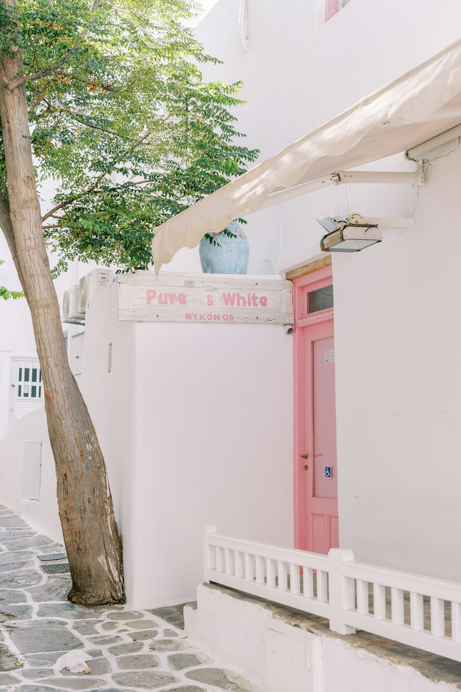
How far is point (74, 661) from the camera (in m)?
5.223
